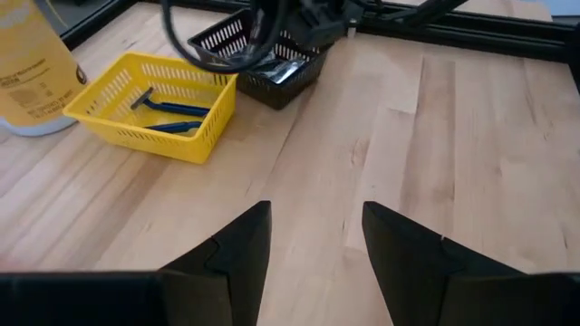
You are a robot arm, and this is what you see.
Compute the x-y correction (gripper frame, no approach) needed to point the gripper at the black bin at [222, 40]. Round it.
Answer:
You'd move 11 centimetres left and 8 centimetres up.
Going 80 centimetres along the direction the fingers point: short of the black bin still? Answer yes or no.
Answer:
no
